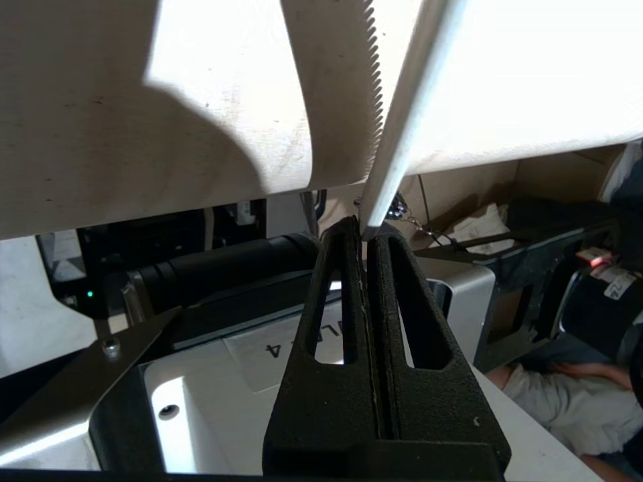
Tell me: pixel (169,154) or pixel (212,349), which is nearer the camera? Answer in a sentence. Comparing pixel (169,154) with pixel (212,349), the nearer to the camera is pixel (169,154).
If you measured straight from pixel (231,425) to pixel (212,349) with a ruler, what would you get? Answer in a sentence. Pixel (231,425) and pixel (212,349) sit about 5.6 cm from each other.
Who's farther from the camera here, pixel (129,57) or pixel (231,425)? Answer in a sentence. Comparing how far pixel (129,57) and pixel (231,425) are from the camera, the farther is pixel (231,425).
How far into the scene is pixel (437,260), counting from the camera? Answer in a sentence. Measured from the camera, pixel (437,260) is 36.6 cm away.
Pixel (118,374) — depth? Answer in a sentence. The range from the camera to pixel (118,374) is 24.1 cm.
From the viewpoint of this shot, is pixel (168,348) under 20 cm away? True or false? false
